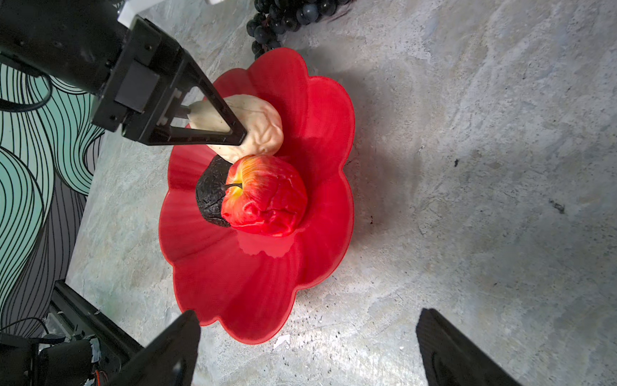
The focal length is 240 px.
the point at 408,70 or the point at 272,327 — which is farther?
the point at 408,70

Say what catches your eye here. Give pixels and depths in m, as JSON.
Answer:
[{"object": "red scalloped fruit bowl", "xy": [258, 281], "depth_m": 0.232}, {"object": "dark avocado", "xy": [210, 192], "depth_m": 0.248}, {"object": "red apple", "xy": [270, 196], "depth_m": 0.194}, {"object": "beige pear", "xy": [263, 129], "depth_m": 0.217}]

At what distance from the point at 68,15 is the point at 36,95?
0.627 m

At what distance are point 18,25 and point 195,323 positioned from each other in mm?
172

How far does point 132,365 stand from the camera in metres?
0.068

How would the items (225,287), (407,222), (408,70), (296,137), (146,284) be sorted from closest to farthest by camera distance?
(407,222) → (408,70) → (225,287) → (296,137) → (146,284)

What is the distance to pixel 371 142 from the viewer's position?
8.74 inches

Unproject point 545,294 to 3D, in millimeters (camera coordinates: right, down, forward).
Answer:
(141, 56, 149)

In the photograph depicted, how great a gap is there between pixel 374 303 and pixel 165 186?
1.171 ft

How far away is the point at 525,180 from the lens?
163 mm

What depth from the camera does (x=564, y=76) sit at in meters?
0.162

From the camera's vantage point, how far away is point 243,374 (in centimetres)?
24.5

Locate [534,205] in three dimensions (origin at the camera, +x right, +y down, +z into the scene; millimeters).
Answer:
(144, 7, 158)

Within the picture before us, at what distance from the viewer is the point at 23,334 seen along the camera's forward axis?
0.536 meters

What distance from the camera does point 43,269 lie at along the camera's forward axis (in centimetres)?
55.3

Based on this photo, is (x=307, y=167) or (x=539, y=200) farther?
(x=307, y=167)

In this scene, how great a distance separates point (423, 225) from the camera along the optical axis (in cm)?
18.9
